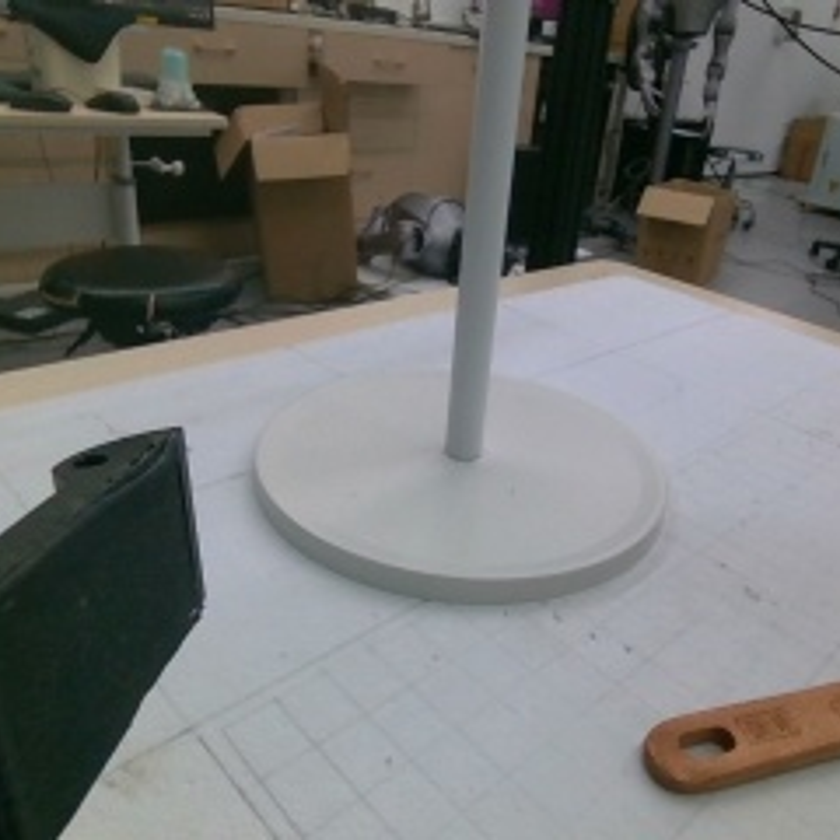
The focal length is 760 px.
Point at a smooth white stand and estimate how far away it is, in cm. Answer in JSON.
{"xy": [449, 516], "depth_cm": 34.6}
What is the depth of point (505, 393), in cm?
46.9
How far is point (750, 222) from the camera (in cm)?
411.5
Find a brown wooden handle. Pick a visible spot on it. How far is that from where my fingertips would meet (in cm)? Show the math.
Where the fingertips would meet: at (548, 470), depth: about 11.4 cm
Brown wooden handle: at (715, 747), depth: about 25.6 cm
Forward = object depth - fingertip depth = 25.6 - 11.4 = 14.2 cm
Right of the fingertips: about 6.9 cm
Down from the fingertips: about 10.3 cm
Straight-line distance = sqrt(forward^2 + right^2 + down^2) = sqrt(14.2^2 + 6.9^2 + 10.3^2) = 18.9 cm
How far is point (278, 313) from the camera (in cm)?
232.0
